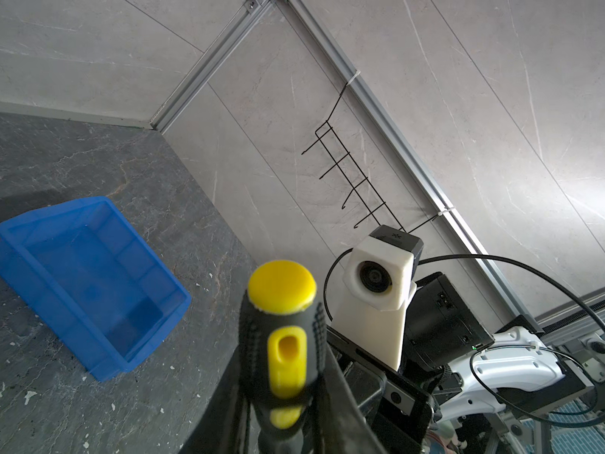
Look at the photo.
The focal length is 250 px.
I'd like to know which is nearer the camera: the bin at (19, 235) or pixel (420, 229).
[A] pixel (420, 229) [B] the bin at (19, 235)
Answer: B
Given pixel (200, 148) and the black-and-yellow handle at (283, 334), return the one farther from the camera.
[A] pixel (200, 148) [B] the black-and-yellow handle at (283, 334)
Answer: A
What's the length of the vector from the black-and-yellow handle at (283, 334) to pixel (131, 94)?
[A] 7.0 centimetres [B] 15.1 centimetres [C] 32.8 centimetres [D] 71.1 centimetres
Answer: D
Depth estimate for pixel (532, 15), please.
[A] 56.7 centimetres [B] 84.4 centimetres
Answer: A
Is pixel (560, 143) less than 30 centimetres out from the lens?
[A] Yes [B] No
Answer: B
